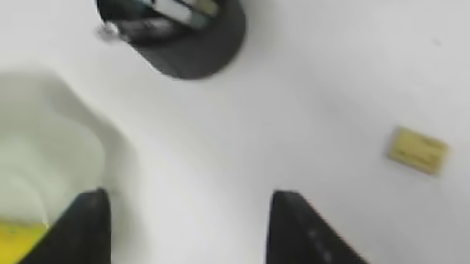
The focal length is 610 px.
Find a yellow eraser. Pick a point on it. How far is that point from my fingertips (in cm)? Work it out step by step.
Where the fingertips would meet: pixel (186, 250), depth ≈ 12.0 cm
Yellow eraser: pixel (423, 152), depth ≈ 39.4 cm
Ahead = object depth - fingertip depth = 39.4 - 12.0 = 27.4 cm
Right of the fingertips ≈ 15.8 cm
Down from the fingertips ≈ 1.8 cm
Total distance = √(ahead² + right² + down²) = √(27.4² + 15.8² + 1.8²) = 31.7 cm
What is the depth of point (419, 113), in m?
0.407
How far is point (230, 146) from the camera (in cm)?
42.6
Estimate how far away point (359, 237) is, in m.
0.399
